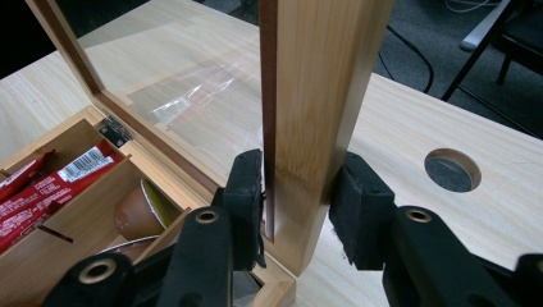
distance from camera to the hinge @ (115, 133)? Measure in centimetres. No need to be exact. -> 23 centimetres, roughly.
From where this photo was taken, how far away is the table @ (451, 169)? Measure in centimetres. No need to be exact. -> The depth is 27 centimetres.
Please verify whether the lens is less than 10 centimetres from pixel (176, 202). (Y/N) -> N.
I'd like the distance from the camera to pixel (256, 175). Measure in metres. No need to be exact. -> Looks like 0.09 metres.
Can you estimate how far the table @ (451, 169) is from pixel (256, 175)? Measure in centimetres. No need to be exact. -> I'd say 26 centimetres.
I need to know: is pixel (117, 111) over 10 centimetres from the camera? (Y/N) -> Y.
